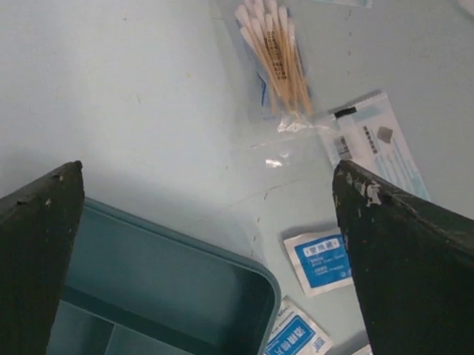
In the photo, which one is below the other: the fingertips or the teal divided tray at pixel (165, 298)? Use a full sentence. In the photo, the teal divided tray at pixel (165, 298) is below the fingertips.
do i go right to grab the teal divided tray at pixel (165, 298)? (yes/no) no
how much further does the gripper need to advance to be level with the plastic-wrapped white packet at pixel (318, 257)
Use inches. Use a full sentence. Projected onto the approach axis, the distance from the fingertips to the plastic-wrapped white packet at pixel (318, 257) comes to 1.9 in.
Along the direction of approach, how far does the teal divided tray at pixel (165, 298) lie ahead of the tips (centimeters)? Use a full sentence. The approach-axis offset between the TCP and the teal divided tray at pixel (165, 298) is 2.9 cm.
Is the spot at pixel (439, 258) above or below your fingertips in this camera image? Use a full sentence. The spot at pixel (439, 258) appears below the fingertips in the camera image.
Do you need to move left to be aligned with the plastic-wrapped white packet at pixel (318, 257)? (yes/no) no
